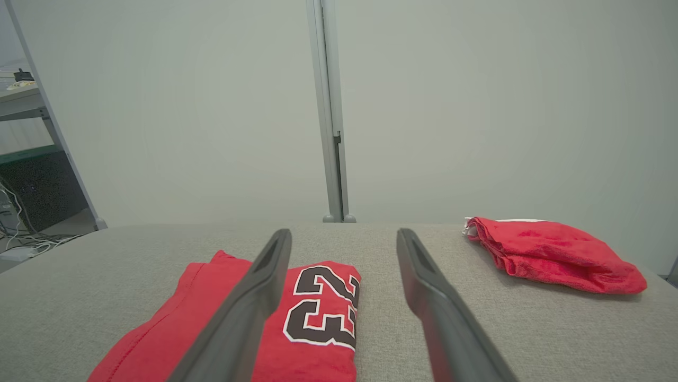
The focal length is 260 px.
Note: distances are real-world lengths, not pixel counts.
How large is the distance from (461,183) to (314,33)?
1.862 ft

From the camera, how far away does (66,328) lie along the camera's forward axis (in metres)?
0.284

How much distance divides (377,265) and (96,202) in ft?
4.162

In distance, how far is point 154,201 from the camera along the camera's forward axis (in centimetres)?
99.2

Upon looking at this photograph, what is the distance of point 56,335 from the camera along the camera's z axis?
276 mm

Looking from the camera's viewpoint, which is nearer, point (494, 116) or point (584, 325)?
point (584, 325)

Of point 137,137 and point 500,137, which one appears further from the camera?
point 137,137

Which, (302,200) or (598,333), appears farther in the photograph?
(302,200)

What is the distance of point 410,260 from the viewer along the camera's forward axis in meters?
0.090

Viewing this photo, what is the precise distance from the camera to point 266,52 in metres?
0.716

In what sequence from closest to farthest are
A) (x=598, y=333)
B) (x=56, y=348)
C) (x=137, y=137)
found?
(x=598, y=333)
(x=56, y=348)
(x=137, y=137)

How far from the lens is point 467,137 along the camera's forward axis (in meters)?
0.698

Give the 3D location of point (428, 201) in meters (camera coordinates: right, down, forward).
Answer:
(0.270, -0.028, 0.789)

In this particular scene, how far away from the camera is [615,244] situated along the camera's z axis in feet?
2.342

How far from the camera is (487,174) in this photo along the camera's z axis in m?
0.724

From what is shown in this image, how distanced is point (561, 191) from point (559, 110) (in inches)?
8.44

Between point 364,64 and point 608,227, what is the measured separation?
2.663 feet

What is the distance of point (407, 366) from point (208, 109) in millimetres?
872

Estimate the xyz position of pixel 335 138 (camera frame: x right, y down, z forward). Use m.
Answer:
(-0.010, -0.217, 0.789)

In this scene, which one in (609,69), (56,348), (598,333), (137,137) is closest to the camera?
(598,333)

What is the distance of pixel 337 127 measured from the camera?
762 mm

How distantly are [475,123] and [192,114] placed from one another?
0.836 metres

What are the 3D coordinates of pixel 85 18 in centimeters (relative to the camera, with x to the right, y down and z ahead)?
(-78.8, -59.6, 76.4)
